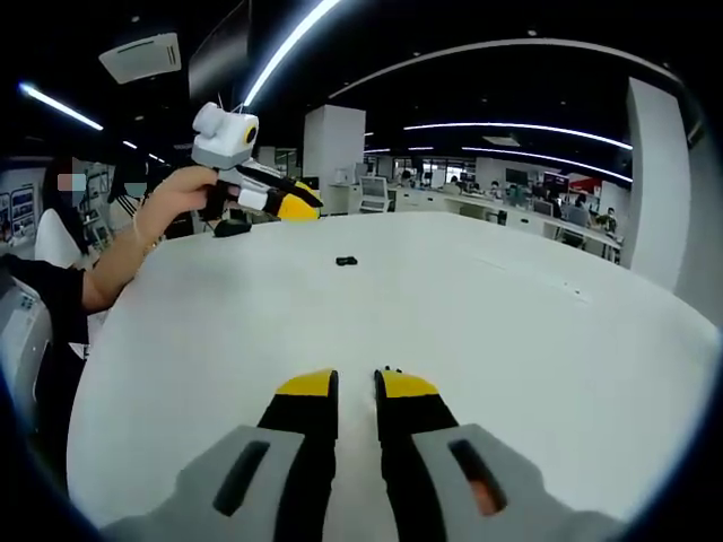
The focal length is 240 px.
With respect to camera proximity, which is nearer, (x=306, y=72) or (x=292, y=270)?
(x=292, y=270)

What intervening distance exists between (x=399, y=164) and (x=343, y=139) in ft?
5.62

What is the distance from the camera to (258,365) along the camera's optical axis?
0.16 metres

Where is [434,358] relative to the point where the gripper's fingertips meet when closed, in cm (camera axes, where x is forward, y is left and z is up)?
(4.6, -4.7, -1.3)

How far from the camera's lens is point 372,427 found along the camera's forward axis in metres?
0.12

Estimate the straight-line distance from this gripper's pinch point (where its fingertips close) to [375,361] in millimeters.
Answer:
44

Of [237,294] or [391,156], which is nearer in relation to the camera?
[237,294]

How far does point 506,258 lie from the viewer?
436mm

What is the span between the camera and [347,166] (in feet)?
15.07

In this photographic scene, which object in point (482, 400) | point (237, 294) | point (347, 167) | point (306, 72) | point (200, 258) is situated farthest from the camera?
point (347, 167)

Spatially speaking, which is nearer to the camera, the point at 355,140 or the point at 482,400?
the point at 482,400

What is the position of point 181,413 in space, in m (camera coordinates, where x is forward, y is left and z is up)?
(0.100, 0.116, -0.092)

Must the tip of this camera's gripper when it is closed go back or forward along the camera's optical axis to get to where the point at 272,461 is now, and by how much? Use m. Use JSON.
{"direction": "back", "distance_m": 0.080}

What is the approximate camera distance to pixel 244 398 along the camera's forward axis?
12.7 cm

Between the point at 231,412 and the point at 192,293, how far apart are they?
0.648 feet

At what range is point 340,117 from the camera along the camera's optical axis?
4.26 meters

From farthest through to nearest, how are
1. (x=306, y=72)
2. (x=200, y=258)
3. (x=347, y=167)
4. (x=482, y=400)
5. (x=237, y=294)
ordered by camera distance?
(x=347, y=167)
(x=306, y=72)
(x=200, y=258)
(x=237, y=294)
(x=482, y=400)

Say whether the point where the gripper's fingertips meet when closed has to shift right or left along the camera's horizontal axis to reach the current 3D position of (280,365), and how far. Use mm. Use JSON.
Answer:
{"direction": "left", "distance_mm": 70}

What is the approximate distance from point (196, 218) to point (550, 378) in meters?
2.17

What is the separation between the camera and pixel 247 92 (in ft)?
10.00

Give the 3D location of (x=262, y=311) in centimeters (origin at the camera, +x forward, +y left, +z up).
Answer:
(22.6, 10.0, -4.0)

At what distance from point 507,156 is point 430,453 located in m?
5.80

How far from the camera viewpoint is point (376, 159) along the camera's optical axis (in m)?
5.61

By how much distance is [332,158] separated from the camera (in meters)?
4.45

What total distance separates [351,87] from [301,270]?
463.9 cm

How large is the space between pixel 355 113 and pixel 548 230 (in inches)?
174.73

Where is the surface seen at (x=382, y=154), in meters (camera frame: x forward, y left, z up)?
(5.542, -0.545, 2.994)
